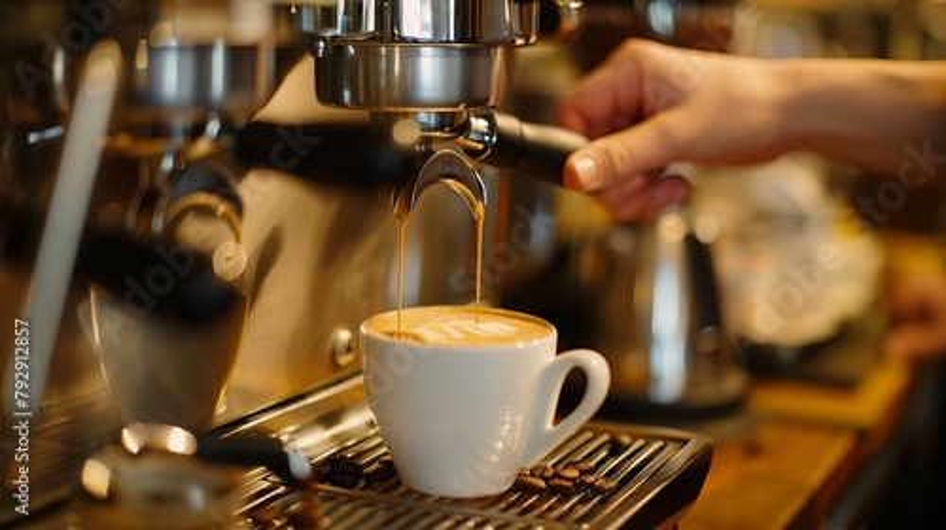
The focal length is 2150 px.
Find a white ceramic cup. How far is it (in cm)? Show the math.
Location: (472, 398)
Opposite edges: (367, 396), (602, 400)
Apparent size = √((602 - 367)² + (400 - 396)²) = 235 px
True size ≈ 10.1 cm
Depth = focal length × true size / apparent size = 2150 × 10.1 / 235 = 92.4 cm
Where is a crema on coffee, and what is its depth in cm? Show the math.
Location: (460, 326)
Opposite edges: (367, 322), (553, 328)
Apparent size = √((553 - 367)² + (328 - 322)²) = 186 px
True size ≈ 8.3 cm
Depth = focal length × true size / apparent size = 2150 × 8.3 / 186 = 95.9 cm
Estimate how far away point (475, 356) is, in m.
0.912
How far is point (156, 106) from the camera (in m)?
0.922
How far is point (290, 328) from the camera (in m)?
1.014
